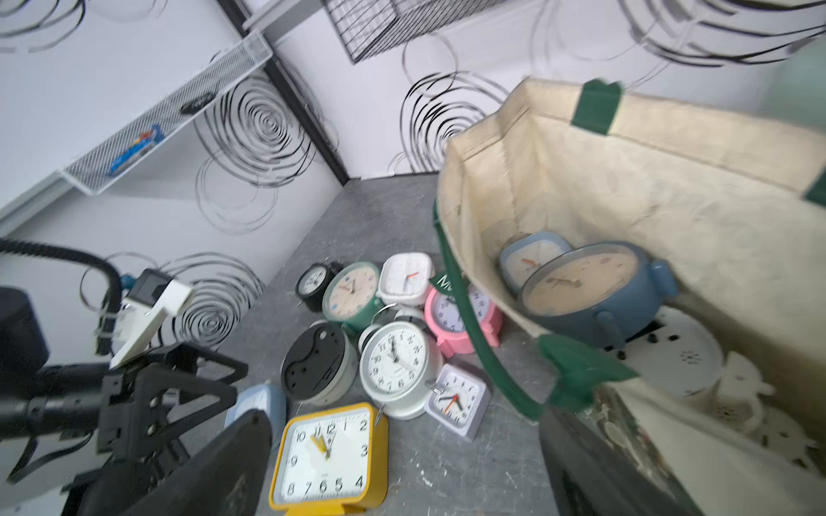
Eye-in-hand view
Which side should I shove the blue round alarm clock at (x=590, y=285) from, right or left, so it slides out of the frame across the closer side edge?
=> Left.
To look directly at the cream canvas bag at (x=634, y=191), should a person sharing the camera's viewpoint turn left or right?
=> Right.
